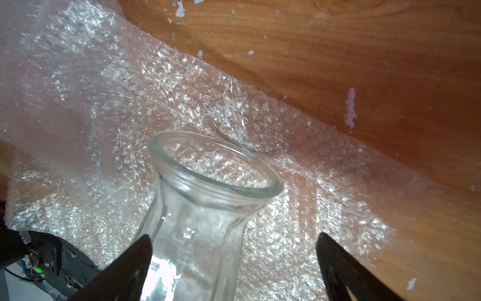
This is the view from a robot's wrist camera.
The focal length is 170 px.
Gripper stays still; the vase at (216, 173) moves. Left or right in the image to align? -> Right
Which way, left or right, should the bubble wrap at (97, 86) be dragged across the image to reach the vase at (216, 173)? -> Right
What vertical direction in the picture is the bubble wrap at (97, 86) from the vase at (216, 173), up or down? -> Up
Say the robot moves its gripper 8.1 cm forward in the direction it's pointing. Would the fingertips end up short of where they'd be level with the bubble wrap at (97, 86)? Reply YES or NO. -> YES
